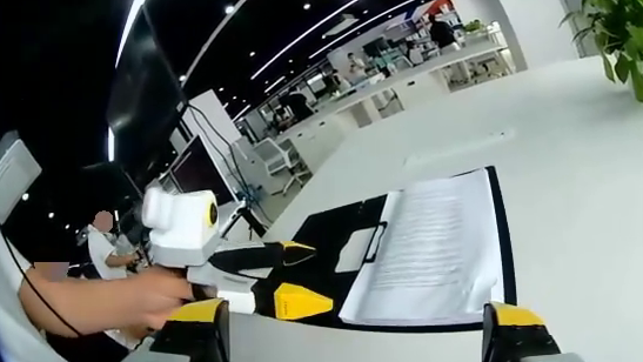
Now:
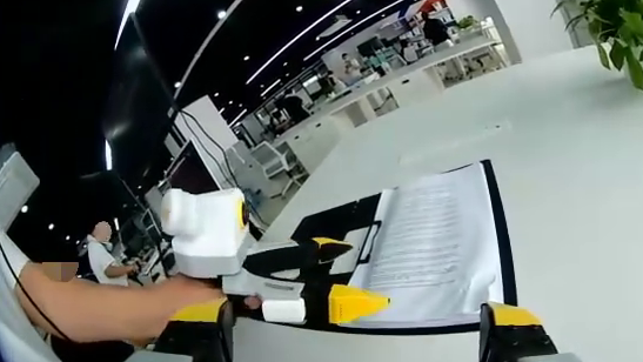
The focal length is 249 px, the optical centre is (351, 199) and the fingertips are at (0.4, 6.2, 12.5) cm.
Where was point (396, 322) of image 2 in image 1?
[401, 320]
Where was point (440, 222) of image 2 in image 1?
[444, 225]
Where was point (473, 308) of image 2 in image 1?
[476, 308]
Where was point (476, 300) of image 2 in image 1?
[479, 301]
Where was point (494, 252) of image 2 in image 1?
[496, 255]
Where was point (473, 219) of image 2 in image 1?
[476, 223]
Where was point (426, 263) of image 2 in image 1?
[431, 264]
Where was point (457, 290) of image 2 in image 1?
[461, 291]
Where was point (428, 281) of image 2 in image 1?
[433, 281]
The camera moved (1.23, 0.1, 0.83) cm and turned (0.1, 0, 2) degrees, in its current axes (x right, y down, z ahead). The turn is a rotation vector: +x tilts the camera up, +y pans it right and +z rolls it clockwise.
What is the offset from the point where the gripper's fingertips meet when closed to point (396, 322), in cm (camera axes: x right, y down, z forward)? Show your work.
In image 1: (401, 320)
Lens distortion: too large to triangulate
Depth by eye ≈ 25.7 cm
Right of the camera ≈ 5.2 cm
Down from the camera ≈ 14.2 cm
Offset = (right, down, depth) − fingertips = (5.2, 14.2, 25.7) − (0.4, 6.2, 12.5) = (4.8, 8.0, 13.2) cm
If I closed now, would that point be between the fingertips? no
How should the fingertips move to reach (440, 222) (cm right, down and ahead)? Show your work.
In image 1: (444, 225)
Lens distortion: small
Without the rotation = (444, 225) rotated by (-0.1, 0, -2) degrees = (445, 222)
Parallax in x = 445 − 440 = 5 px, too small to triangulate
Depth by eye ≈ 35.0 cm
Right of the camera ≈ 13.2 cm
Down from the camera ≈ 3.5 cm
Offset = (right, down, depth) − fingertips = (13.2, 3.5, 35.0) − (0.4, 6.2, 12.5) = (12.8, -2.7, 22.5) cm
If I closed now, would that point be between the fingertips? no
